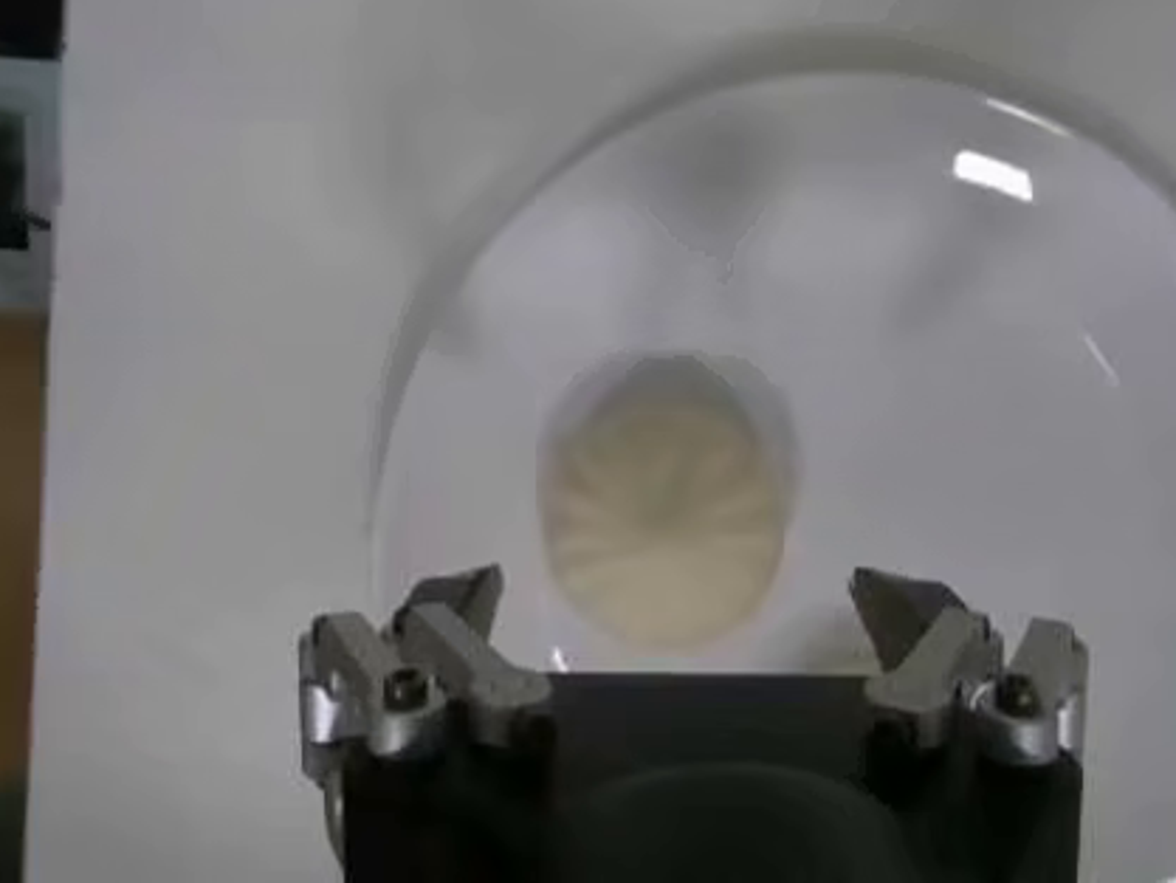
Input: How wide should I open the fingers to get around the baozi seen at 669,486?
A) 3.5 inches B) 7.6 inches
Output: A)
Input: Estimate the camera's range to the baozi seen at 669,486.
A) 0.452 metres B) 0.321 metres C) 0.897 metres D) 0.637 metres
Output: B)
